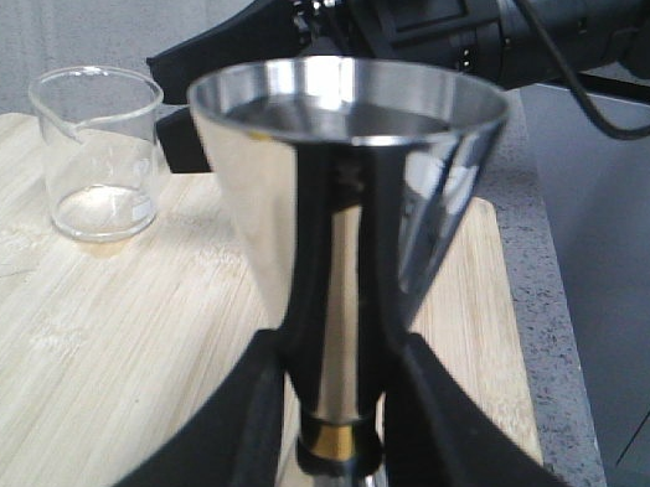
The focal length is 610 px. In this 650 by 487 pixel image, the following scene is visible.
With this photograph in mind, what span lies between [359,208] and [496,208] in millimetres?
309

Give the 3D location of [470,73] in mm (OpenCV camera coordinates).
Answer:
(61, -72, 253)

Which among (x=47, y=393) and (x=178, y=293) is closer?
(x=47, y=393)

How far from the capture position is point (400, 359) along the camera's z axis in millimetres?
103

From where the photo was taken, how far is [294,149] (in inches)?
2.79

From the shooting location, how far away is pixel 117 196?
0.897ft

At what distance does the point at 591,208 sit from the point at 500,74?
626mm

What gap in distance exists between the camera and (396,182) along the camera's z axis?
0.075 metres

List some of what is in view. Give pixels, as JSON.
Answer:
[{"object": "thin gold band", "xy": [339, 439]}]

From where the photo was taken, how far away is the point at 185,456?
0.245 ft

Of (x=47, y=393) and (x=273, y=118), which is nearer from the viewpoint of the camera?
(x=273, y=118)

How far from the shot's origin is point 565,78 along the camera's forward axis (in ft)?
0.842

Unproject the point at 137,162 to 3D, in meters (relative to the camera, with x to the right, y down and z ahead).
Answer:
(-0.081, -0.035, 0.263)

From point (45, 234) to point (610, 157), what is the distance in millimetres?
708

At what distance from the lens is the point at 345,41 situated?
26.2 centimetres

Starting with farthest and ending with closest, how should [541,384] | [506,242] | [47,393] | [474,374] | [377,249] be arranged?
[506,242]
[541,384]
[474,374]
[47,393]
[377,249]

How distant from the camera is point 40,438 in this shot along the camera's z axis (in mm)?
191
